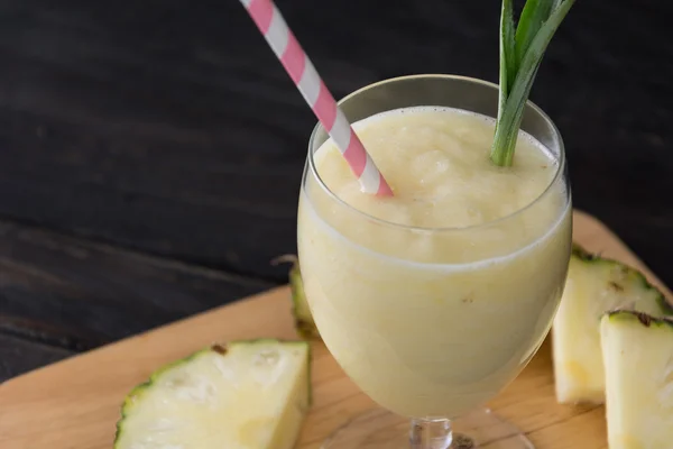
line length the spot at pixel (392, 238) to the pineapple slice near (584, 320) (mm)	115
distant one of the glass rim, the pineapple slice near (584, 320)	pineapple slice
depth to the spot at pixel (392, 238) (mm)	347
lens-to-spot at pixel (70, 366) distance (mm)	444
